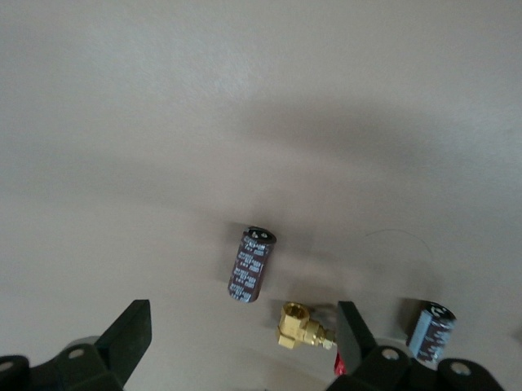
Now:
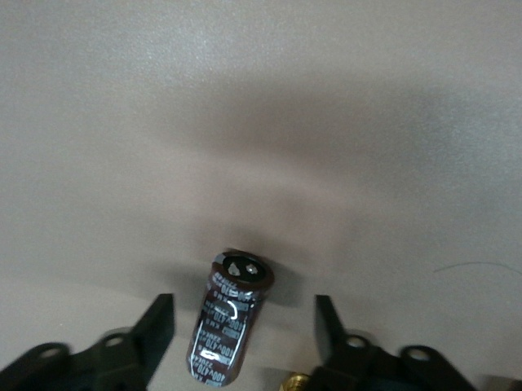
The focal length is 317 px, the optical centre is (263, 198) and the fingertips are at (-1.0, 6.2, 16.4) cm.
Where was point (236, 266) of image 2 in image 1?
[256, 233]
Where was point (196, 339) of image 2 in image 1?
[234, 274]
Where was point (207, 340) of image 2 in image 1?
[241, 274]
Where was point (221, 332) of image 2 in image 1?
[248, 269]
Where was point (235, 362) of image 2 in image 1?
[256, 288]
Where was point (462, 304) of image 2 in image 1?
[383, 254]
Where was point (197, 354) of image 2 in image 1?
[235, 283]
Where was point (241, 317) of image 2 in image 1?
[260, 259]
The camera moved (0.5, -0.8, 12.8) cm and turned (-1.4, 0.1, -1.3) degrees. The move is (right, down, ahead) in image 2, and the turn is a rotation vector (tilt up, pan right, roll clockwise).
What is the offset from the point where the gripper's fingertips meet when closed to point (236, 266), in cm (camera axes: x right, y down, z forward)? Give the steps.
Same point in image 1: (256, 233)
Lens distortion: small
Without the rotation = (256, 233) rotated by (1.4, -0.1, 1.3) degrees = (255, 225)
Disparity in y = 225 - 266 = -41 px
Pixels from centre = 225 - 198 = 27 px
Depth = (focal length × move down - pixels from centre × move ahead) / disparity = (317 × (-0.8) - 27 × 12.8) / (-41) = (-253.6 - 345.6) / (-41) = -599.2 / (-41) = 14.6 cm
Right of the camera = (x - centre x) × depth / focal length = (236 - 263) × 14.6 / 317 = -1.2 cm
Down from the camera = (y - centre y) × depth / focal length = (266 - 198) × 14.6 / 317 = 3.1 cm
From the fingertips = (right, down, depth) - fingertips = (-1.2, 3.1, 14.6) - (-1.0, 6.2, 16.4) = (-0.2, -3.1, -1.8) cm
Between the fingers? no
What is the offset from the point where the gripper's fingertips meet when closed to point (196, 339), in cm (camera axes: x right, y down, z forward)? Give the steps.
Same point in image 1: (234, 274)
Lens distortion: small
Without the rotation = (234, 274) rotated by (1.4, -0.1, 1.3) degrees = (232, 265)
Disparity in y = 265 - 339 = -74 px
Pixels from centre = 265 - 198 = 67 px
Depth = (focal length × move down - pixels from centre × move ahead) / disparity = (317 × (-0.8) - 67 × 12.8) / (-74) = (-253.6 - 857.6) / (-74) = -1111.2 / (-74) = 15.0 cm
Right of the camera = (x - centre x) × depth / focal length = (196 - 263) × 15.0 / 317 = -3.2 cm
Down from the camera = (y - centre y) × depth / focal length = (339 - 198) × 15.0 / 317 = 6.7 cm
From the fingertips = (right, down, depth) - fingertips = (-3.2, 6.7, 15.0) - (-1.0, 6.2, 16.4) = (-2.2, 0.5, -1.4) cm
Between the fingers? maybe
